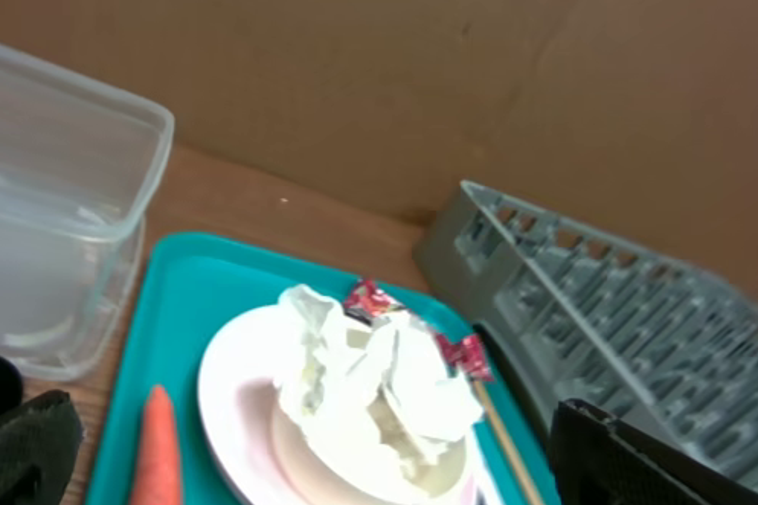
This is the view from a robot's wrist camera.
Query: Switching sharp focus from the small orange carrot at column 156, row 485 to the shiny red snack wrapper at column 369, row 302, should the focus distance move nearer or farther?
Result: farther
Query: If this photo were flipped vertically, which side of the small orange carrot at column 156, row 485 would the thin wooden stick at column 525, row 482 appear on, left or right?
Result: right
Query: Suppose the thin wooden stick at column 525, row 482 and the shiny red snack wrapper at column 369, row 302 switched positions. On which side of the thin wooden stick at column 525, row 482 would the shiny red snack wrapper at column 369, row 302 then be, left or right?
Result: right
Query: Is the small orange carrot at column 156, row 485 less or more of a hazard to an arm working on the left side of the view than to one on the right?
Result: more
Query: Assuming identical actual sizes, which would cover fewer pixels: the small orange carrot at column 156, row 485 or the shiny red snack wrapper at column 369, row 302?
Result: the shiny red snack wrapper
